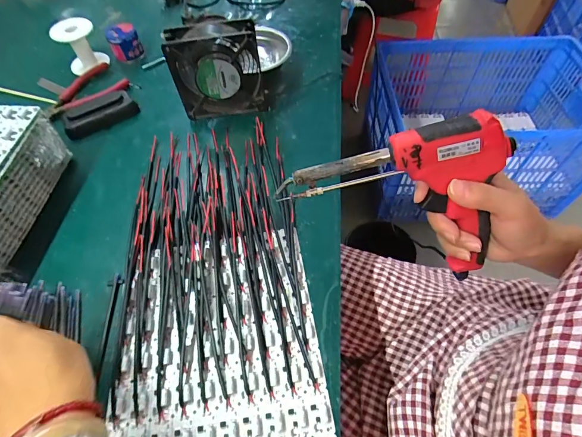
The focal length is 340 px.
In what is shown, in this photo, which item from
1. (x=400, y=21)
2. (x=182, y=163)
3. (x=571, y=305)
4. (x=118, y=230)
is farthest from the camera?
(x=400, y=21)

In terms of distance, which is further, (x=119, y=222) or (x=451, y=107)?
(x=451, y=107)

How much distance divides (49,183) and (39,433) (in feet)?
1.117

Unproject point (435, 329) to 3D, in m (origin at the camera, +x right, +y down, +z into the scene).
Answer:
(0.180, 0.138, 0.427)

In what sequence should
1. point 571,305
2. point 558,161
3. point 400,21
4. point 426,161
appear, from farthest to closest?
point 400,21
point 558,161
point 426,161
point 571,305

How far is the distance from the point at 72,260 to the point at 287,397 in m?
0.292

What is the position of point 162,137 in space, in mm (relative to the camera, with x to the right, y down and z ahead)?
(-189, -119, 505)

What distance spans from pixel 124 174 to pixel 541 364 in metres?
0.490

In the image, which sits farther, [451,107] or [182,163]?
[451,107]

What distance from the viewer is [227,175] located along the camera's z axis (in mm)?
444

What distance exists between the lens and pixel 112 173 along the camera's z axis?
0.477 m

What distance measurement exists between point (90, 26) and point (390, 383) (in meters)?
0.693

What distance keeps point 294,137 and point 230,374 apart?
1.050ft

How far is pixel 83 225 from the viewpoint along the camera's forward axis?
429 millimetres

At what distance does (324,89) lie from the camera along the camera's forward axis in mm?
537

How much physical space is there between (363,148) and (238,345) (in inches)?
50.84

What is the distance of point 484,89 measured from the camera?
4.345ft

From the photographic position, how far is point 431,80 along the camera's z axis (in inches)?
50.32

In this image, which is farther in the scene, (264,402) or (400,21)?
(400,21)

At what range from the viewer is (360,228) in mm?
1043

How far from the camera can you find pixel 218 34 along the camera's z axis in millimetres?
430

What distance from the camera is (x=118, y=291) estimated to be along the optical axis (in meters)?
0.373

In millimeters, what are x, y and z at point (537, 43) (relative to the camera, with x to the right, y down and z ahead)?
(859, -609, 1197)
